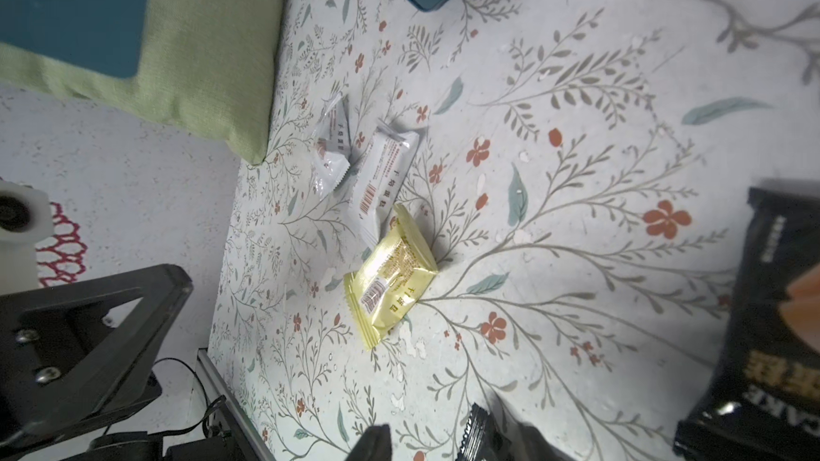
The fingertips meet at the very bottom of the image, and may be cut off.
1. Give me the in-plane correction for aiming the gripper at the black cookie packet at (797, 425). (in millimeters)
right 89, up 16
